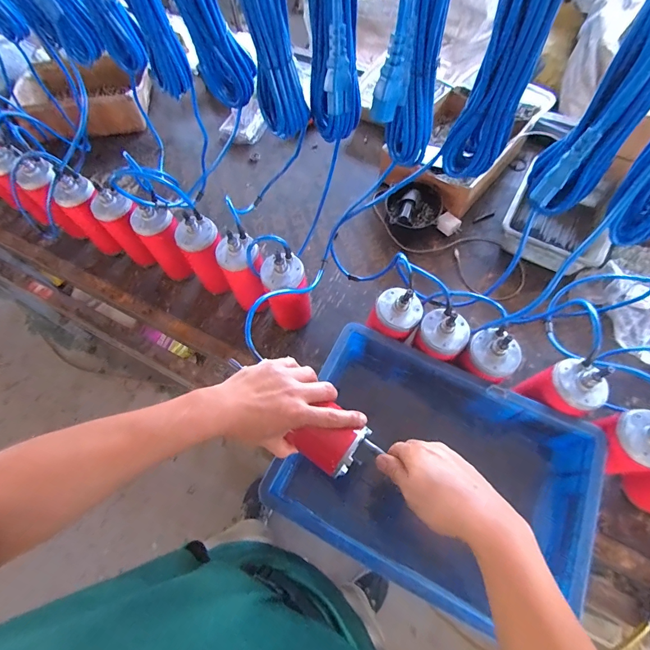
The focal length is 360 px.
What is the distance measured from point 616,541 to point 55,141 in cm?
142.3

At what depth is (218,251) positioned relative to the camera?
617 mm

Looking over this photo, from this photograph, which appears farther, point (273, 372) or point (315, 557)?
point (315, 557)

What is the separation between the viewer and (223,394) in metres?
0.410

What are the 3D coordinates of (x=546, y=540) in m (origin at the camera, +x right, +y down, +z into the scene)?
(0.309, 0.301, 0.504)

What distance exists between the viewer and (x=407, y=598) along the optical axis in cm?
112.4

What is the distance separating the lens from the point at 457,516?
1.061ft

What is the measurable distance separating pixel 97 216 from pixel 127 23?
1.026 ft

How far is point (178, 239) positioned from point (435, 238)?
54.9 cm

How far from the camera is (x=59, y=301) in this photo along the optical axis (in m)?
0.783

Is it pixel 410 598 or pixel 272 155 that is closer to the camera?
pixel 272 155

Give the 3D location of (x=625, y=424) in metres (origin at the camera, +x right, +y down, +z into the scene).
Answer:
(0.397, 0.132, 0.478)

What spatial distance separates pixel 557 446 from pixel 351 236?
568 millimetres

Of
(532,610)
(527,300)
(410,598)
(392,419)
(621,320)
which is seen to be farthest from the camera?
(410,598)

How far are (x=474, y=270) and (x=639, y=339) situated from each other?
31.9cm

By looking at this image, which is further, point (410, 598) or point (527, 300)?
point (410, 598)

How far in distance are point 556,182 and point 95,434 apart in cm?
48.5

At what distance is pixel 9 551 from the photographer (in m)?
0.312

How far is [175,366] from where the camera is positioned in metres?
0.710

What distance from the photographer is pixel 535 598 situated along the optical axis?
0.889 ft

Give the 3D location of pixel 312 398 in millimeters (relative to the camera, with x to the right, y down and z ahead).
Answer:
(-16, 91, 446)

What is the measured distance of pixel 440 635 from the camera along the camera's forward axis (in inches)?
42.86

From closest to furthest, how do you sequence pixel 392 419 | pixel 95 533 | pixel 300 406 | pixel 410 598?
pixel 300 406 < pixel 392 419 < pixel 410 598 < pixel 95 533
